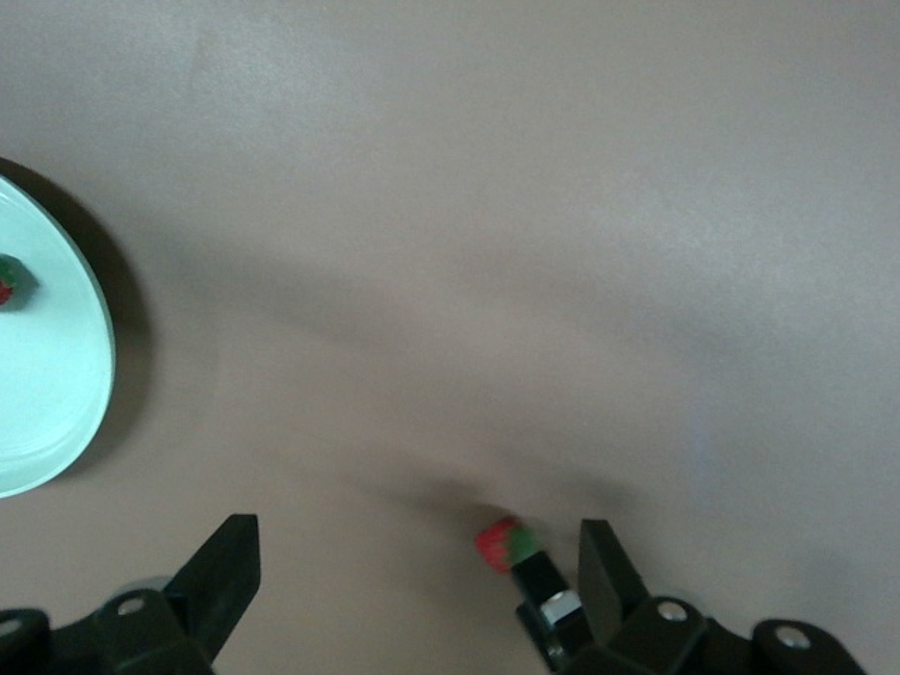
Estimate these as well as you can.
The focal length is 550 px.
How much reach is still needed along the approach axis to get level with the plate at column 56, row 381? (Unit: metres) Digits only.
0.146
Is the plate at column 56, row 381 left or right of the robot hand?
left
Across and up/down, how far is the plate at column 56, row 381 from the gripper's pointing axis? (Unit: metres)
left: 0.216 / up: 0.028
